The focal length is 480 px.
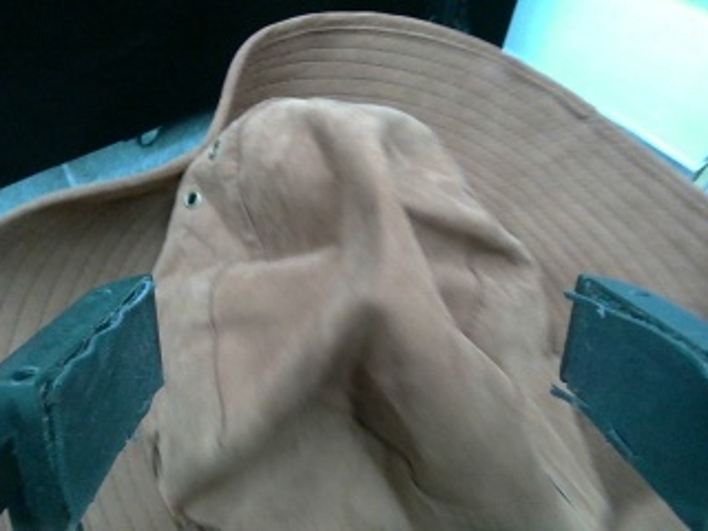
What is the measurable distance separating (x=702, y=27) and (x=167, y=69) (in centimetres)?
127.0

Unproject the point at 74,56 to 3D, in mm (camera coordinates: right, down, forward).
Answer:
(-619, -463, 1014)

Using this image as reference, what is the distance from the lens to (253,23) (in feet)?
3.974

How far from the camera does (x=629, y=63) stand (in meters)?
1.310

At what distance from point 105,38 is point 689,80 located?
1392 mm

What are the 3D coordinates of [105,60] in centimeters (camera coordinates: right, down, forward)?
(-57.3, -47.2, 106.3)

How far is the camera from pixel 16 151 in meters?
1.086

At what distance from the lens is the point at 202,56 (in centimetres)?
120.5

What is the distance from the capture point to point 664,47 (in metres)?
1.232

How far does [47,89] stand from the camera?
1.031 m

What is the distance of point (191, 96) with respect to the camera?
127.7 centimetres

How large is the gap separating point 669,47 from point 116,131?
1406 millimetres

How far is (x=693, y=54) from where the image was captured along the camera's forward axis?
119.8cm

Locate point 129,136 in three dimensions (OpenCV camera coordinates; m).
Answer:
(-0.608, -0.350, 1.256)

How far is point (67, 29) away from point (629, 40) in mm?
1347

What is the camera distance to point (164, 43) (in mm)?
1121
